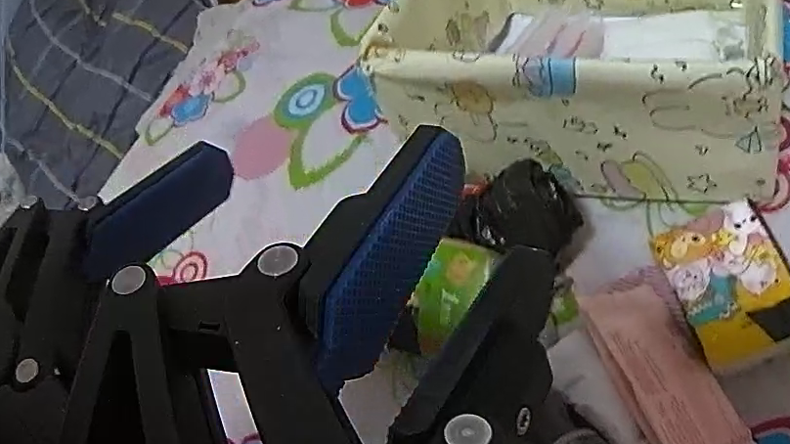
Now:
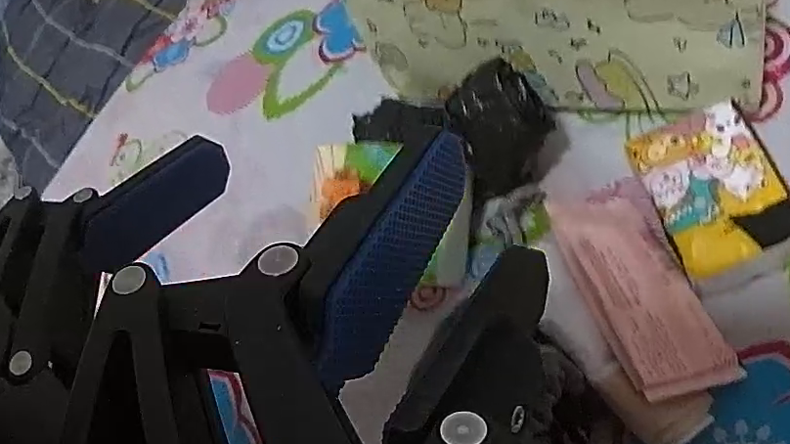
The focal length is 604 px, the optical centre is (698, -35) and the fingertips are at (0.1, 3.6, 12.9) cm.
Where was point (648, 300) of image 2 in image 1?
[673, 385]
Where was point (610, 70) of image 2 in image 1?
[634, 168]
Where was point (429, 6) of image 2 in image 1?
[461, 107]
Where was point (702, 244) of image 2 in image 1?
[721, 336]
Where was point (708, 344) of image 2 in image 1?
[725, 423]
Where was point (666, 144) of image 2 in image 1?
[687, 241]
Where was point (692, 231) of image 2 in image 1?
[712, 325]
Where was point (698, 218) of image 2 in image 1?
[718, 313]
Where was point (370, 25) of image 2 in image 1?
[401, 118]
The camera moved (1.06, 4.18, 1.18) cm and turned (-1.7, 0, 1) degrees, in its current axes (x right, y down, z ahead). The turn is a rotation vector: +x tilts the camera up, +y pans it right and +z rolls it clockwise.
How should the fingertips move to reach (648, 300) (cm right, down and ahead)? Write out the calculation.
Same point in image 1: (673, 385)
Lens distortion: too large to triangulate
Depth: about 18.5 cm
Right of the camera: about -1.7 cm
Down from the camera: about 11.6 cm
From the fingertips = (right, down, depth) - fingertips = (-1.7, 11.6, 18.5) - (0.1, 3.6, 12.9) = (-1.8, 8.0, 5.6) cm
Between the fingers? no
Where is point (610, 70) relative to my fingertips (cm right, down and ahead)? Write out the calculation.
Same point in image 1: (634, 168)
Lens distortion: too large to triangulate
Depth: about 26.4 cm
Right of the camera = (x - centre x) * depth / focal length = (610 - 698) * 26.4 / 604 = -3.8 cm
Down from the camera = (y - centre y) * depth / focal length = (70 - (-35)) * 26.4 / 604 = 4.6 cm
From the fingertips = (right, down, depth) - fingertips = (-3.8, 4.6, 26.4) - (0.1, 3.6, 12.9) = (-3.9, 1.0, 13.5) cm
Between the fingers? no
